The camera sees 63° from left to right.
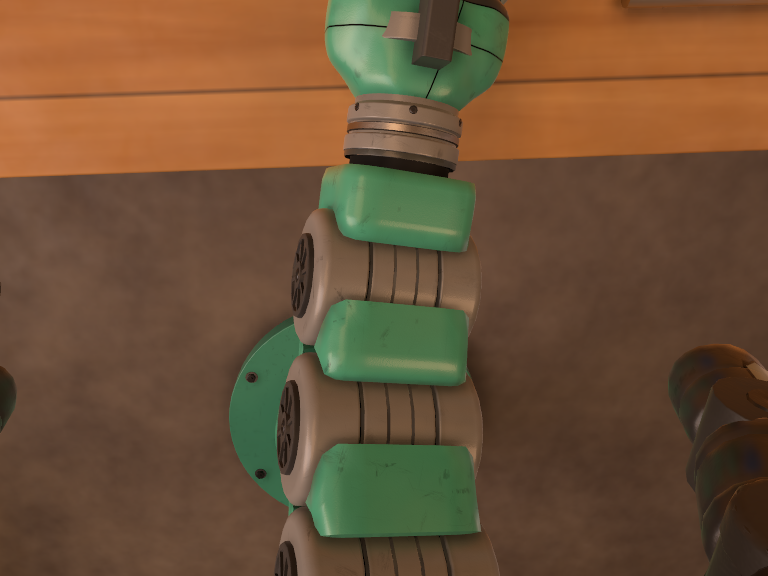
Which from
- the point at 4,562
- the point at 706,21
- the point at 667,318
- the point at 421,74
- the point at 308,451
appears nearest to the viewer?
the point at 308,451

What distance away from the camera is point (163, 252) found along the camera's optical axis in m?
1.25

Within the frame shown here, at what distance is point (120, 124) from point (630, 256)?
1119 mm

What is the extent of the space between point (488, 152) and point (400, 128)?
5.57 inches

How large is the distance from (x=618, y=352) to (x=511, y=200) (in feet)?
1.42

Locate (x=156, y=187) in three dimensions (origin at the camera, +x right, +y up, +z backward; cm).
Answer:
(-43.4, 19.2, -120.1)

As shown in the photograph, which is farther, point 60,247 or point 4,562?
point 4,562

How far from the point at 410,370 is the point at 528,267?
1.04 m

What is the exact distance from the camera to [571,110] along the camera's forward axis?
416 millimetres

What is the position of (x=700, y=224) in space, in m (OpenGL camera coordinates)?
(0.642, 0.129, -1.278)

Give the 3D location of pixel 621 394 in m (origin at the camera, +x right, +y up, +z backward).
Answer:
(0.536, -0.240, -1.421)

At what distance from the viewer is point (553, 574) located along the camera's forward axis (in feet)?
5.30

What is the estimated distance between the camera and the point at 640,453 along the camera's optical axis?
1.48 meters

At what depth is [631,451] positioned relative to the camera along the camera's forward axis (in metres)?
1.48

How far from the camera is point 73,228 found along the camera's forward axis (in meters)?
1.22

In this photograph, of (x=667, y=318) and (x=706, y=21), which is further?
(x=667, y=318)

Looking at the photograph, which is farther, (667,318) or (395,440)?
(667,318)

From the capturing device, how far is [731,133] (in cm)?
42.7

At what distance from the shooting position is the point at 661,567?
5.321 feet

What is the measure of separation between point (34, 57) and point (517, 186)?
3.180 ft

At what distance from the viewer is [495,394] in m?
1.41

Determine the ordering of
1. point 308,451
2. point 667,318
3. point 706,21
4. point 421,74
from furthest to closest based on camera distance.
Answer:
point 667,318
point 706,21
point 421,74
point 308,451

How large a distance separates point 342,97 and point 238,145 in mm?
75
